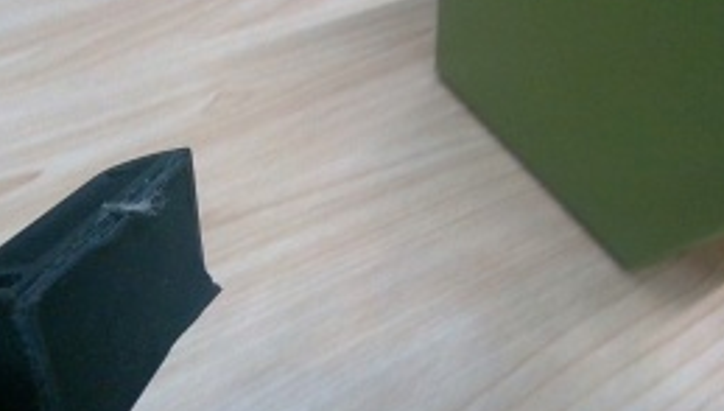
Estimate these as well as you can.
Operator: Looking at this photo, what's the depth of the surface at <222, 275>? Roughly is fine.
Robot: 8 in from the camera.
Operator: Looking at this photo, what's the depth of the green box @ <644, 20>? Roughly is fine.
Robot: 6 in from the camera.
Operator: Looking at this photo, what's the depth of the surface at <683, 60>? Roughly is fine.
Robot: 5 in from the camera.
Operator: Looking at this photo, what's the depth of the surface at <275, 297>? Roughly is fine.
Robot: 8 in from the camera.
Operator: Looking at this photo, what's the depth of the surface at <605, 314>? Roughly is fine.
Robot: 7 in from the camera.
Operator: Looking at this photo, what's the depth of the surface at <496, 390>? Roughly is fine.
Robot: 7 in from the camera.
